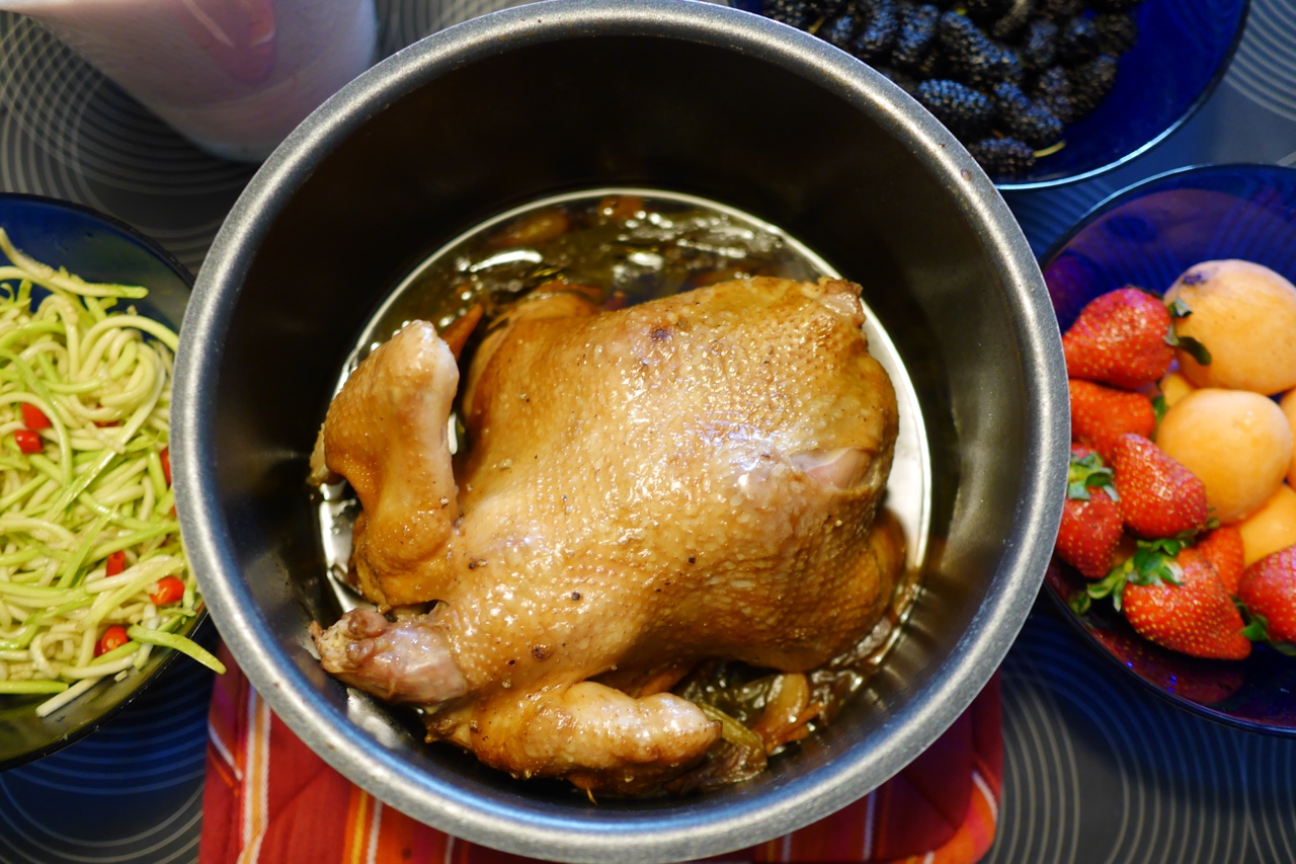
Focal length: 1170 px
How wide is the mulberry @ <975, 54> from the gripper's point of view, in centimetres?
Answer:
1.6 centimetres wide.
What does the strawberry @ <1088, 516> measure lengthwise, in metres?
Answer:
Maybe 0.038 metres.
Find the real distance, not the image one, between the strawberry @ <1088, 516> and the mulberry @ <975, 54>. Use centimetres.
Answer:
Best guess: 14.8 centimetres.
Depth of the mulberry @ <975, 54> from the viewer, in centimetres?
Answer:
Its depth is about 36.8 centimetres.
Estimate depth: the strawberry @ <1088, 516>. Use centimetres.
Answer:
The camera is 34.4 centimetres from the strawberry @ <1088, 516>.
